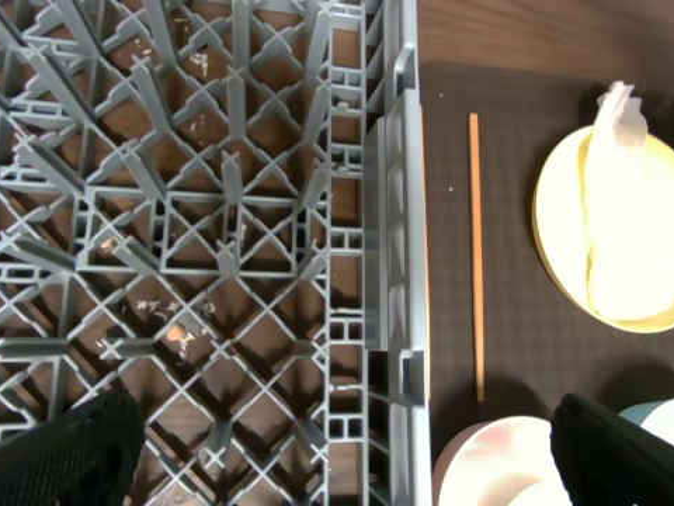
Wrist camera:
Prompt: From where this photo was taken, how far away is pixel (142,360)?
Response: 0.309 m

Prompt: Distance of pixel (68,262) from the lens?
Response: 0.292 m

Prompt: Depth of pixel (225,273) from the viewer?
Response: 0.301 m

